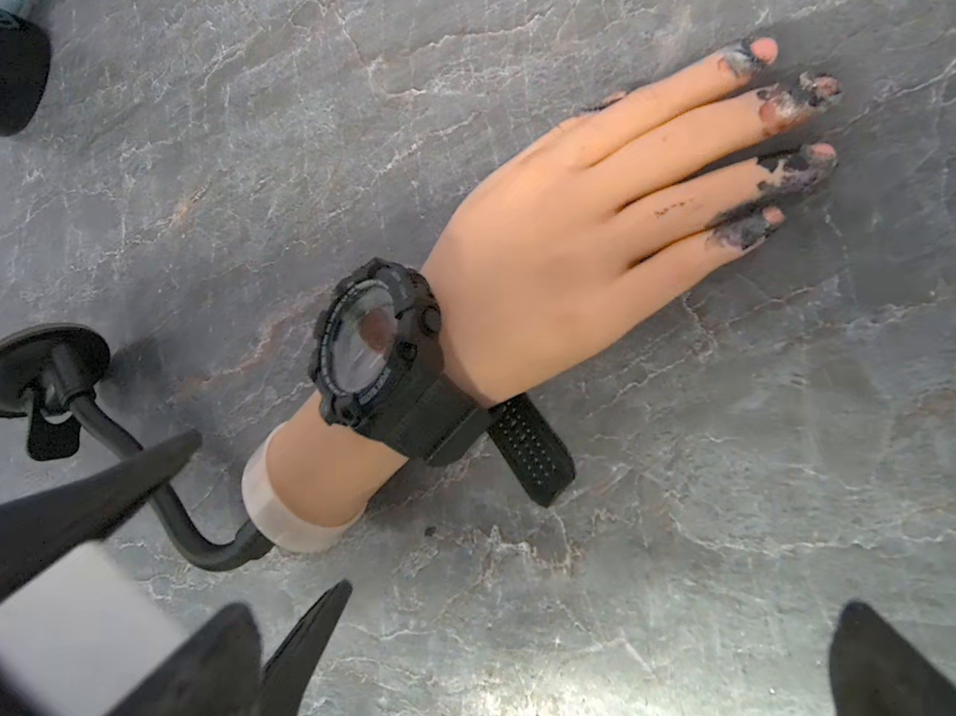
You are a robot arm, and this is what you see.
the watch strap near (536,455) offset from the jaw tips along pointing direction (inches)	4.8
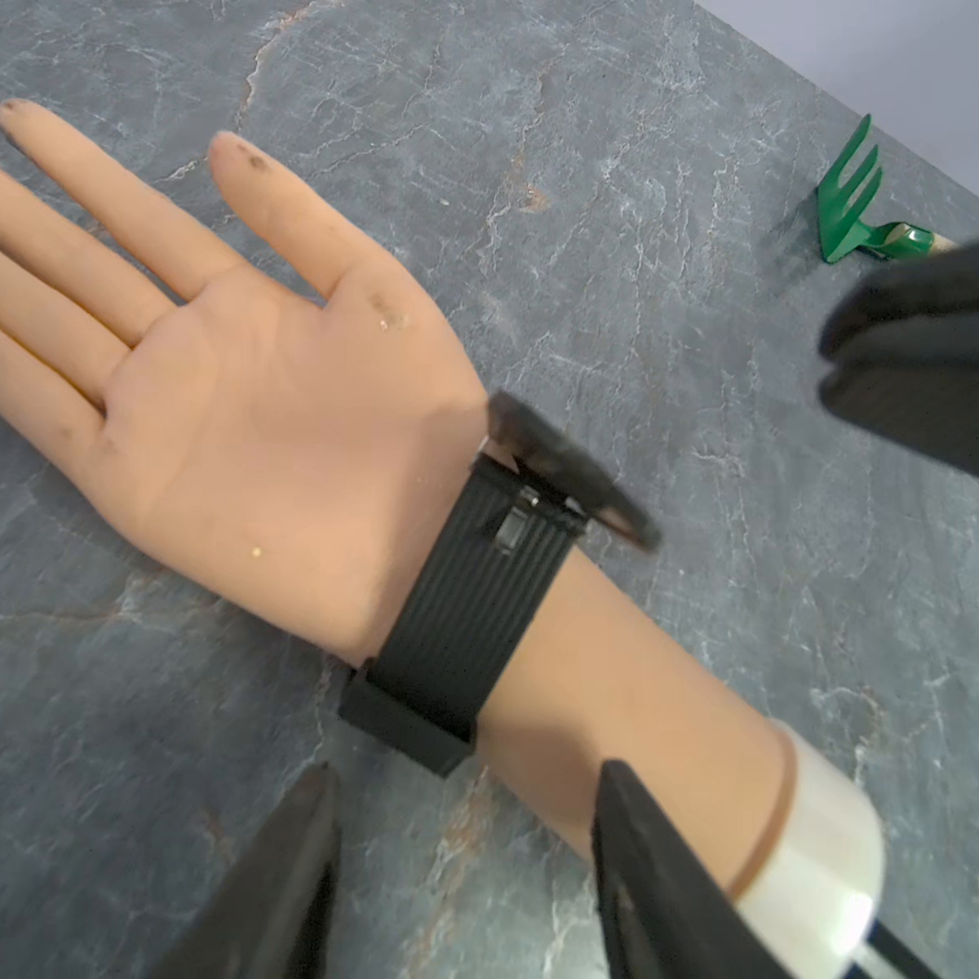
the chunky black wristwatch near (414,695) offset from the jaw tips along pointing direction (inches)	0.8
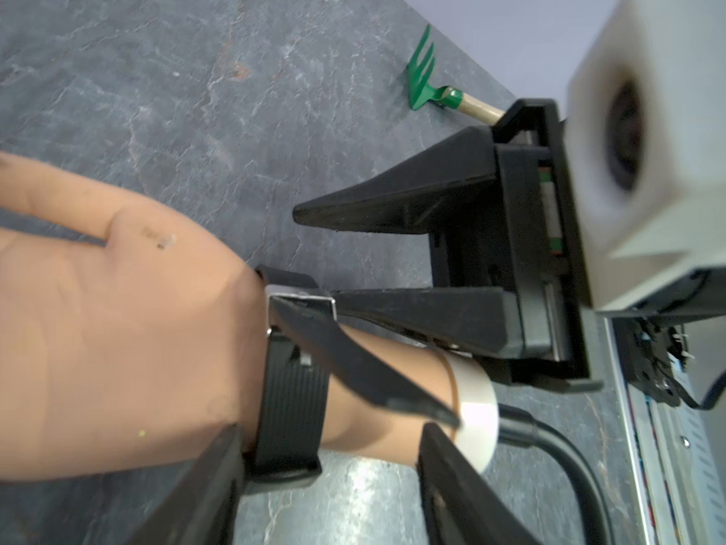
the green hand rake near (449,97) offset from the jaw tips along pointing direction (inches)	12.0
